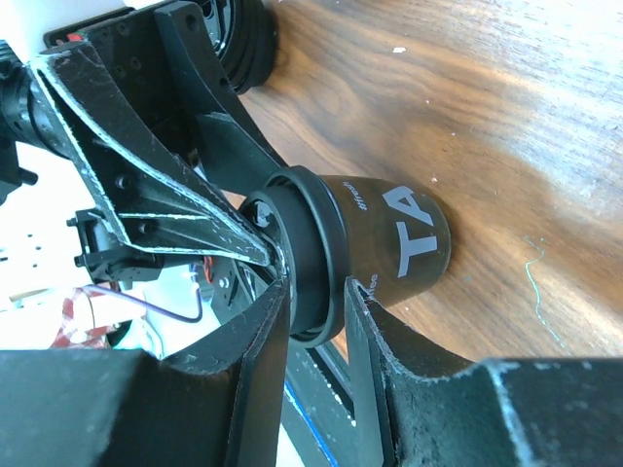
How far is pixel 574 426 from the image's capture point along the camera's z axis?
30mm

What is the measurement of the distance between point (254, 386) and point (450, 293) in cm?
18.5

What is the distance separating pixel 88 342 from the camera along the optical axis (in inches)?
43.30

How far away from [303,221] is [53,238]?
359 millimetres

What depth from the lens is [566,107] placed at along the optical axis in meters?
0.171

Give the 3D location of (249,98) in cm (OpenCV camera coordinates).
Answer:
(-7.2, -14.4, 39.2)

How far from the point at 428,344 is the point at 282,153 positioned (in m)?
0.296

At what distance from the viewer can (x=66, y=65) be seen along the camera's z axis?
0.144m

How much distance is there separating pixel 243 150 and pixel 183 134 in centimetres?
4.1

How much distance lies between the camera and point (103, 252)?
1.324ft

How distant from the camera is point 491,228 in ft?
0.679

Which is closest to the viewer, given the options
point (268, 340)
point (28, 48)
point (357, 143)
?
point (268, 340)

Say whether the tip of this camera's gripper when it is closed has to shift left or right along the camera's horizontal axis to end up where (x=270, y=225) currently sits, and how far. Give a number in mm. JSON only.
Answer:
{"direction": "left", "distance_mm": 22}

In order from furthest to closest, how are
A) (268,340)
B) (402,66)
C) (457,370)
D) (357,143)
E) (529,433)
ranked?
(357,143), (402,66), (268,340), (457,370), (529,433)

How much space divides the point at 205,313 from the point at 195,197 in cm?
43.2

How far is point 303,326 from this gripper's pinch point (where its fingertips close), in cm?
3.1

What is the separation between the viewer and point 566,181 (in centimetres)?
17.5

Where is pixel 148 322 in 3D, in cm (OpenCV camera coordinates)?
(-39.1, 19.0, 87.1)

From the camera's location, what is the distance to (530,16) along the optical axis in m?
0.177

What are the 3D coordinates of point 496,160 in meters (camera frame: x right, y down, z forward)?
(0.093, -0.042, 0.199)

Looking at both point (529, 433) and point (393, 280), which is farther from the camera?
point (393, 280)

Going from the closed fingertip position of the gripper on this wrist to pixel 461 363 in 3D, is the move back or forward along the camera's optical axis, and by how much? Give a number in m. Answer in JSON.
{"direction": "back", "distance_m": 0.078}

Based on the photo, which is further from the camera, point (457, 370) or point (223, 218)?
point (223, 218)

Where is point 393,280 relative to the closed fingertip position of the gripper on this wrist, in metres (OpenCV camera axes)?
(0.037, 0.002, 0.034)

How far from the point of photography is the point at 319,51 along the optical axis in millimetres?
297

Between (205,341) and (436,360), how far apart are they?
50mm
